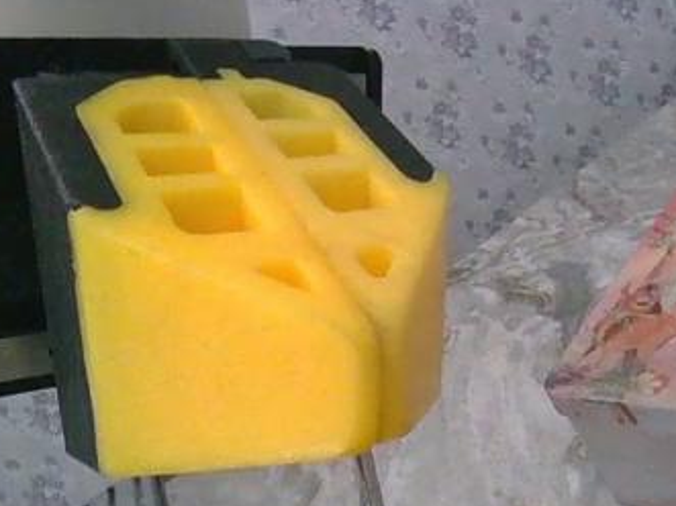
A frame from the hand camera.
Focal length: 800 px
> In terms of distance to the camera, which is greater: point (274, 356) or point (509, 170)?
Point (509, 170).
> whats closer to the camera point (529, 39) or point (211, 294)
Point (211, 294).
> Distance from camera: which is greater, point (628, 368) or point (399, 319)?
Point (628, 368).
